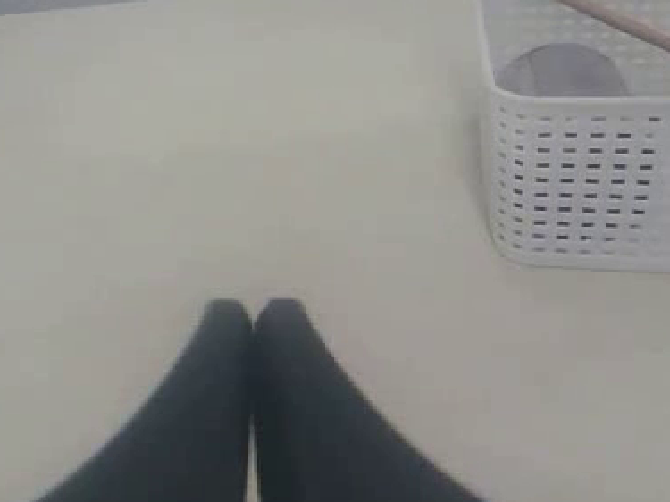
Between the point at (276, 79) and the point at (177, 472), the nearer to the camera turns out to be the point at (177, 472).
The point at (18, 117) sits 523 millimetres from the camera.
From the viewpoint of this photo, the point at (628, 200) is 380 millimetres away.
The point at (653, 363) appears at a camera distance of 364 millimetres.
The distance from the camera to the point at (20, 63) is 576 millimetres.
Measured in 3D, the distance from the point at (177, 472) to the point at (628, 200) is 337 millimetres.
